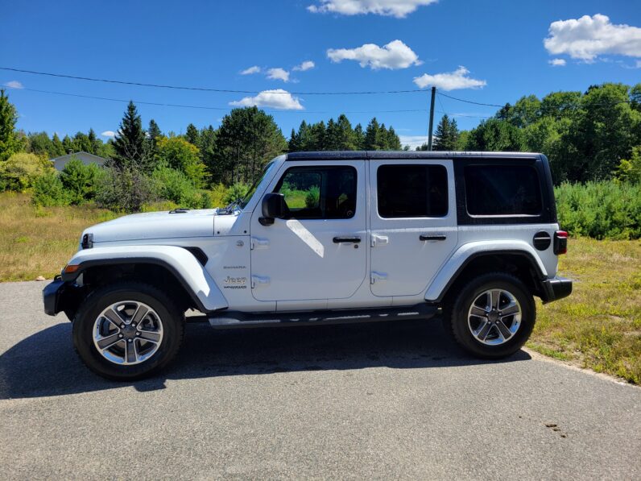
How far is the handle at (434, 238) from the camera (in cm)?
405.2
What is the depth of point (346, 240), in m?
3.91
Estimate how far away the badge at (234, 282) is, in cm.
386.4
